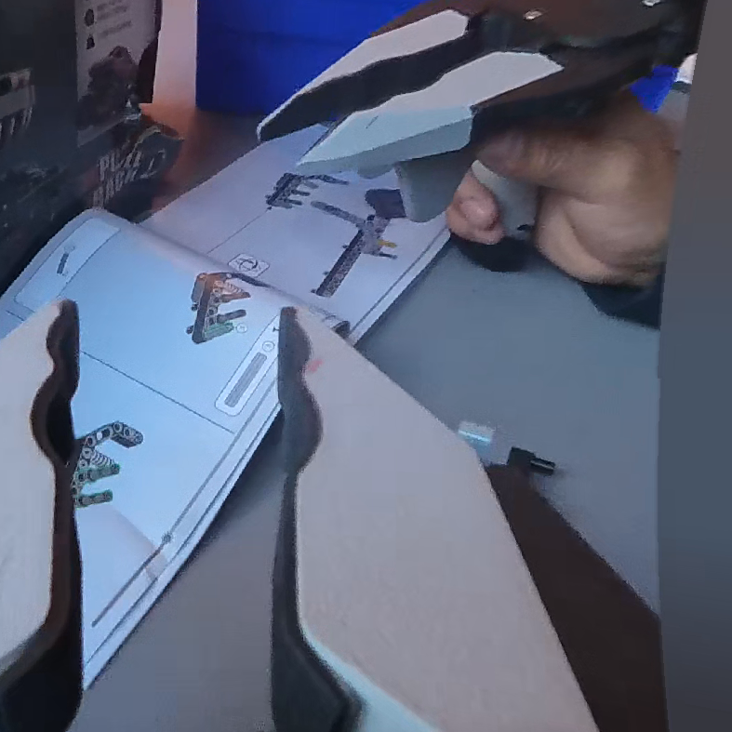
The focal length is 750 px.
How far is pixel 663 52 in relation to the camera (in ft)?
1.058

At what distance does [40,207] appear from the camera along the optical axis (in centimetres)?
28.6

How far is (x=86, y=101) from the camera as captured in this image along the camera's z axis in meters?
0.287

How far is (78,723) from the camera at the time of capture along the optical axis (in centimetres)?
19.1

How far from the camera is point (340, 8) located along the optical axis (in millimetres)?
437
